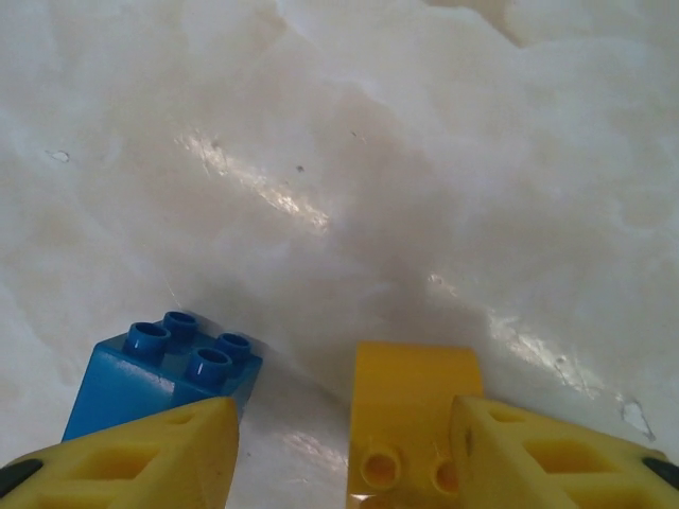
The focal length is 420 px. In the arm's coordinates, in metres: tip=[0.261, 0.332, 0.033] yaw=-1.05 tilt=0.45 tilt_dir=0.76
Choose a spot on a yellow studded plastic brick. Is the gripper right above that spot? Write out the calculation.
Yellow studded plastic brick: pixel (408, 391)
Where the gripper would land: (345, 406)
Gap right in the image ≈ 0.015 m
Gap up in the image ≈ 0.003 m
Image right, in the arm's axes = (cos(yaw), sin(yaw)) = (cos(-1.05), sin(-1.05)) = (0.498, -0.867)
Image up, in the arm's axes = (-sin(yaw), cos(yaw)) = (0.867, 0.498)
Move = gap right * image right + gap up * image up = 0.015 * (0.498, -0.867) + 0.003 * (0.867, 0.498) = (0.010, -0.012) m
Goal = tip + move = (0.261, 0.332) + (0.010, -0.012) = (0.271, 0.320) m
Length of the move = sqrt(0.010^2 + (-0.012)^2) = 0.016 m
Lined up (within 0.02 m)? 0.016 < 0.02, so yes
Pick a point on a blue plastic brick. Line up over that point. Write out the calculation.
Blue plastic brick: pixel (160, 371)
Where the gripper would land: (345, 406)
Gap right in the image ≈ -0.041 m
Gap up in the image ≈ 0.009 m
Image right, in the arm's axes = (cos(yaw), sin(yaw)) = (cos(-1.05), sin(-1.05)) = (0.498, -0.867)
Image up, in the arm's axes = (-sin(yaw), cos(yaw)) = (0.867, 0.498)
Move = gap right * image right + gap up * image up = -0.041 * (0.498, -0.867) + 0.009 * (0.867, 0.498) = (-0.013, 0.040) m
Goal = tip + move = (0.261, 0.332) + (-0.013, 0.040) = (0.248, 0.372) m
Length of the move = sqrt((-0.013)^2 + 0.040^2) = 0.042 m
Lined up already (within 0.02 m)? 0.042 >= 0.02, so no
